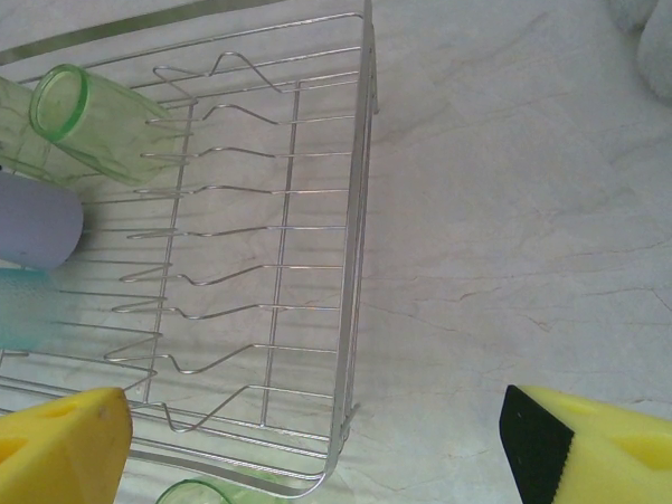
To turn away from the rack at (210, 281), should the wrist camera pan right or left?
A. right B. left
A
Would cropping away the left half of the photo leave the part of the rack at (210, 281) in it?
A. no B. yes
A
